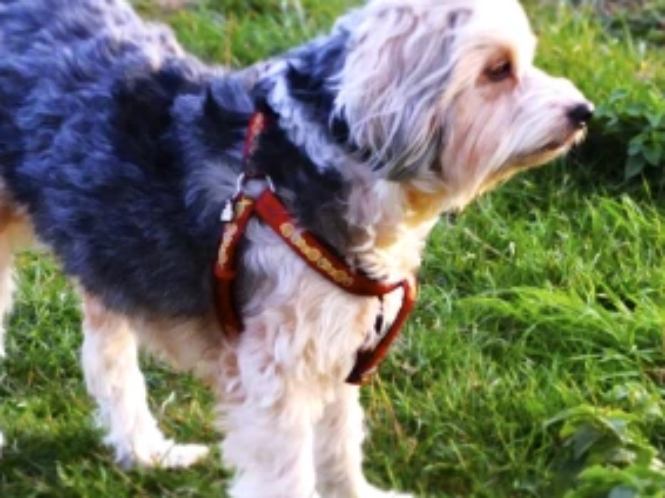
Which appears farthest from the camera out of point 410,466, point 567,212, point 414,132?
point 567,212

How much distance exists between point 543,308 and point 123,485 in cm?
140

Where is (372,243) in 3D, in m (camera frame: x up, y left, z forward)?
(0.01, -0.09, 4.64)

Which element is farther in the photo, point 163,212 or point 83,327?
point 83,327

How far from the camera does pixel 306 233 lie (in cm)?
458

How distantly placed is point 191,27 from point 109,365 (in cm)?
251

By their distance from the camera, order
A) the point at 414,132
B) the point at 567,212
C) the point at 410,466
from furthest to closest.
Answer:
the point at 567,212, the point at 410,466, the point at 414,132

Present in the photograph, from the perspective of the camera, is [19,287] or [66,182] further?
[19,287]

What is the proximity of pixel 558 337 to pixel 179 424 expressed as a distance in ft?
3.62

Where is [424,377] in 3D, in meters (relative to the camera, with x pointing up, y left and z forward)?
(-0.36, -0.26, 5.70)

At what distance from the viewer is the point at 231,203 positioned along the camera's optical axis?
4.65m

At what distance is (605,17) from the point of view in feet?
25.2

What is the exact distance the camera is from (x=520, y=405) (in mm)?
5432

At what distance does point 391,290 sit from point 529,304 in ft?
4.09

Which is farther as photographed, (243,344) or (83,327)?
(83,327)

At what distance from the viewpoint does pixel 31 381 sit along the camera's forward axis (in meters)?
5.78

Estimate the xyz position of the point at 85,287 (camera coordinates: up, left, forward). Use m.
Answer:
(-0.10, 0.61, 5.02)

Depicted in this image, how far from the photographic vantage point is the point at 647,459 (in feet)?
16.3

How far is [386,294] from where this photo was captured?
472 centimetres

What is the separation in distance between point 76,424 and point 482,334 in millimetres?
1206

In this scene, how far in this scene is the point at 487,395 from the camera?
5.51m

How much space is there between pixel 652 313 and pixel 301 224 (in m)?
1.50

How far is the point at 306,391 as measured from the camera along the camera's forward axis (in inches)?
185
